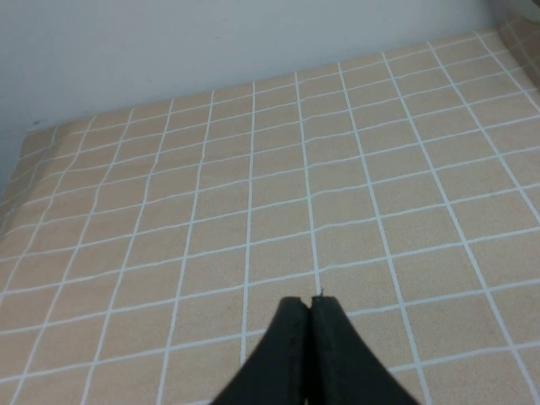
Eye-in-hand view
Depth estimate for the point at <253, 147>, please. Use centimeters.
46.3 cm
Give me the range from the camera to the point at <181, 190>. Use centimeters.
44.1 cm
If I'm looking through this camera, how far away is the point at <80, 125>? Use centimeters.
59.9 cm
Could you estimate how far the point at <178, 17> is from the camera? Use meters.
0.540 m
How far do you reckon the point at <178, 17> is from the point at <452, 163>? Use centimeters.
32.9 cm
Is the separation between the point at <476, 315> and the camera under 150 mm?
no
